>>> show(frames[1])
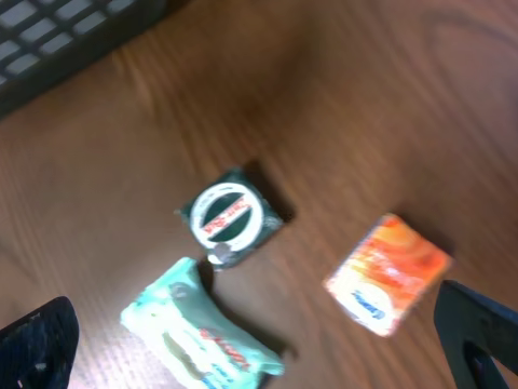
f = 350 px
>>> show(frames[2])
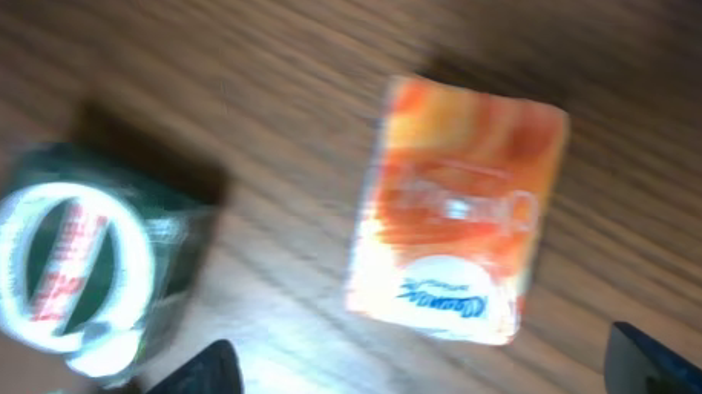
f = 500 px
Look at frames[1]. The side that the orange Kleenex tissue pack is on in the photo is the right.
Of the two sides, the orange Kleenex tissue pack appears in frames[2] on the right.
